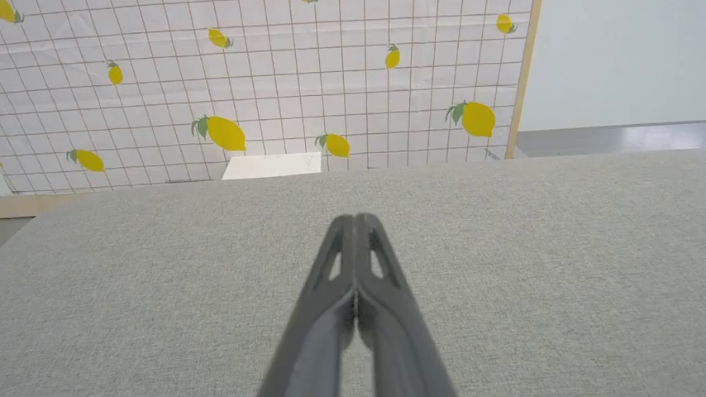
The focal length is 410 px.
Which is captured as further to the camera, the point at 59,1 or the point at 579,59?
the point at 579,59

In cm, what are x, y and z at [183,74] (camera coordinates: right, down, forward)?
(-37.1, -27.3, 86.5)

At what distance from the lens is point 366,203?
0.392 metres

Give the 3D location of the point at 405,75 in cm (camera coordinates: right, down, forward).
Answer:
(11.7, -27.5, 90.3)

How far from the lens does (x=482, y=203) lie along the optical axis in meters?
0.385

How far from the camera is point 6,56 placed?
0.813m

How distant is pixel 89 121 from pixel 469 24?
2.887 ft

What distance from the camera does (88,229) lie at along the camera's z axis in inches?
15.50

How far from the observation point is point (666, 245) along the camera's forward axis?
1.061ft

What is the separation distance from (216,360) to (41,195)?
3.469ft

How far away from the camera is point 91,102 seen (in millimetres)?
883

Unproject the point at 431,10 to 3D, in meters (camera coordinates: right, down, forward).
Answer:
(0.161, -0.389, 0.834)

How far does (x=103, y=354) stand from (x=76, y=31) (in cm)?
81.0

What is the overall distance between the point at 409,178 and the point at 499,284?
172 millimetres

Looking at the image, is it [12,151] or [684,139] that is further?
[684,139]

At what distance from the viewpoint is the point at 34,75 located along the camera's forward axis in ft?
2.757

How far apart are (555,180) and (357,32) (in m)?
0.576

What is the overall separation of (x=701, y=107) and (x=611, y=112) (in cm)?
28.5

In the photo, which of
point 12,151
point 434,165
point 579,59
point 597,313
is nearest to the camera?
point 597,313

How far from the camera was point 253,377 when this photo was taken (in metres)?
0.239

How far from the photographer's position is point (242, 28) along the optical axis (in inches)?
32.46

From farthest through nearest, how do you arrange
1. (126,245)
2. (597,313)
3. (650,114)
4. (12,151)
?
(650,114), (12,151), (126,245), (597,313)

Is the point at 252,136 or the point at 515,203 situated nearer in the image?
the point at 515,203
